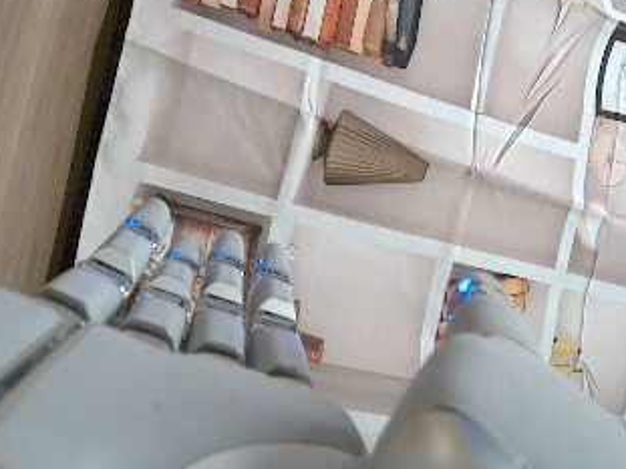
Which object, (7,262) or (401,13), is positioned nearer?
(7,262)

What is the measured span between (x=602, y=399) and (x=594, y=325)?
3.45 inches

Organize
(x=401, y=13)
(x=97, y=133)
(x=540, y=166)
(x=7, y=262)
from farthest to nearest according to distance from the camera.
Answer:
1. (x=540, y=166)
2. (x=401, y=13)
3. (x=97, y=133)
4. (x=7, y=262)

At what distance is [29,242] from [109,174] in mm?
96

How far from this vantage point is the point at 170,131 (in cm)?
43.9

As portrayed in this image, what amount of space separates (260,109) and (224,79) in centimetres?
4.5

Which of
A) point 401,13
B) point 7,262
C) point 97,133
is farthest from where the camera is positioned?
point 401,13

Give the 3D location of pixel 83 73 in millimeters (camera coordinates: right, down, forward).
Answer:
(-210, -136, 407)

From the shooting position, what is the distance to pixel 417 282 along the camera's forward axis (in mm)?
518

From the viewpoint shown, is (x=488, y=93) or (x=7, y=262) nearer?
(x=7, y=262)

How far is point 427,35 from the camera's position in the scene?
1.697 feet

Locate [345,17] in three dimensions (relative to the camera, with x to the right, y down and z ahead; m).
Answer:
(0.035, -0.218, 0.492)

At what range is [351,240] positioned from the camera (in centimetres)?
49.9

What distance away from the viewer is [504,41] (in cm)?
54.2

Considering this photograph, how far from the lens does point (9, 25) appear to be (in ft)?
0.86

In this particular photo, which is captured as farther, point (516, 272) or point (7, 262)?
point (516, 272)

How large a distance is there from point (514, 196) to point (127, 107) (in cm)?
44.1

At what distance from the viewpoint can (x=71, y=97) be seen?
1.266ft

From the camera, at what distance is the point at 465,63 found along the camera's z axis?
52.9cm

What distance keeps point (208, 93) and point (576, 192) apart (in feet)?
1.50

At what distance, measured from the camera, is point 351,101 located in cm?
48.9

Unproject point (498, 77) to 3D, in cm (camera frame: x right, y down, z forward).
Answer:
(21.9, -17.2, 54.0)

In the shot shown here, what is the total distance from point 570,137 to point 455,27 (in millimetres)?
194
